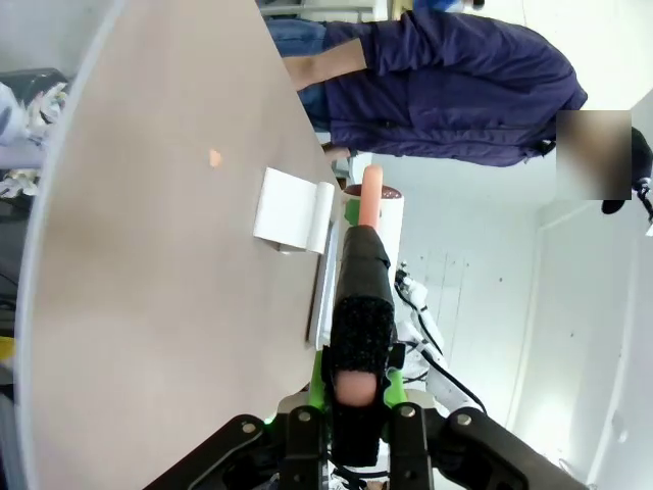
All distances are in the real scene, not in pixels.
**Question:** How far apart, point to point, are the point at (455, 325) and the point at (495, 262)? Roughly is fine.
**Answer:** 791 millimetres

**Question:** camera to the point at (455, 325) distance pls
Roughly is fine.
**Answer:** 3706 millimetres

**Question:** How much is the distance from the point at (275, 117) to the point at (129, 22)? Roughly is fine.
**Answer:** 327 millimetres

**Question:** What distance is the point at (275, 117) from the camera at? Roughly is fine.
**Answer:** 525 millimetres

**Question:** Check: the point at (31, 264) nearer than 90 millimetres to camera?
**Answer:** No

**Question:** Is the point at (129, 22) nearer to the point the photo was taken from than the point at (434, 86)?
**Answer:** Yes

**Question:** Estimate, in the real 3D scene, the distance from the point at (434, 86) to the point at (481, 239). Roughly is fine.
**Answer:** 3360 millimetres

